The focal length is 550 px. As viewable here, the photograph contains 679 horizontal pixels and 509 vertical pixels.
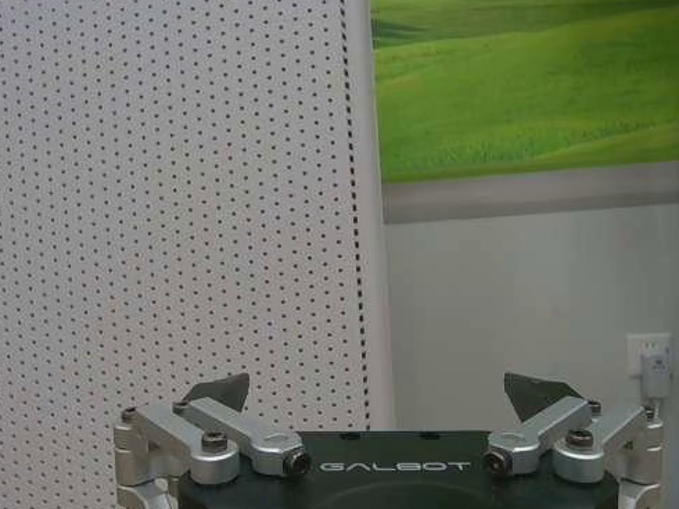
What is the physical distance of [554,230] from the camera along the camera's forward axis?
1087 mm

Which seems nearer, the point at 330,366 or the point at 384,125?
the point at 330,366

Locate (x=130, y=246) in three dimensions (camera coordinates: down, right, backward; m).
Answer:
(-0.009, -0.242, -0.636)

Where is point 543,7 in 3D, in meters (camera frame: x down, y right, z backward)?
(-0.493, 0.408, -1.082)

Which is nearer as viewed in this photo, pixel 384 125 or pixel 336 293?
pixel 336 293

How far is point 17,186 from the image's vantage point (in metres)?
0.650

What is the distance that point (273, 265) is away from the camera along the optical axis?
2.032ft

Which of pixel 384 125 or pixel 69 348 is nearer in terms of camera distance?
pixel 69 348

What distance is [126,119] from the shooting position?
635 millimetres

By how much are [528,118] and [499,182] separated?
14.0 centimetres

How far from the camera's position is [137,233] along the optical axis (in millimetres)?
635

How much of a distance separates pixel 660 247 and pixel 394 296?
535 millimetres

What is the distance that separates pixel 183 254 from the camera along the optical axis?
0.630 m

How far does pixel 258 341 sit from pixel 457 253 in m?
0.600

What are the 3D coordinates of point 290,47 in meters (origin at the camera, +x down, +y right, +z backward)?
(-0.231, -0.055, -0.614)

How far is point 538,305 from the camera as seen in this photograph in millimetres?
1093

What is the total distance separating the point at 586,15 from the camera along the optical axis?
1.072 m

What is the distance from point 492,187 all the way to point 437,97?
215mm

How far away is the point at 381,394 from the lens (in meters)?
0.624

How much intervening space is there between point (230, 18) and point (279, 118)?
0.127 m

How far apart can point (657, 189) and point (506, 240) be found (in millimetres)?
309
